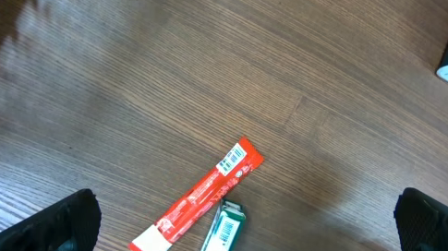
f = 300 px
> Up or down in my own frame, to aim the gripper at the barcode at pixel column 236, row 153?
It's down in the gripper's frame.
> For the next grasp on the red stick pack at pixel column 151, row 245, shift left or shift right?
Left, that's it.
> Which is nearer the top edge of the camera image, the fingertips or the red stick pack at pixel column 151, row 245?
The fingertips are nearer the top of the camera image than the red stick pack at pixel column 151, row 245.
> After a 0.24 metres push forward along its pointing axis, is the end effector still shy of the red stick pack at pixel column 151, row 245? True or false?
False.
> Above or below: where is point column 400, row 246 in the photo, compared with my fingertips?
Point column 400, row 246 appears below the fingertips in the photo.
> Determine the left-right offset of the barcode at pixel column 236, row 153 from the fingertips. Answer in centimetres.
My estimate is 1.2 centimetres left.
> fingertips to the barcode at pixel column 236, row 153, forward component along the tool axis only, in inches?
Roughly 7.2 inches.
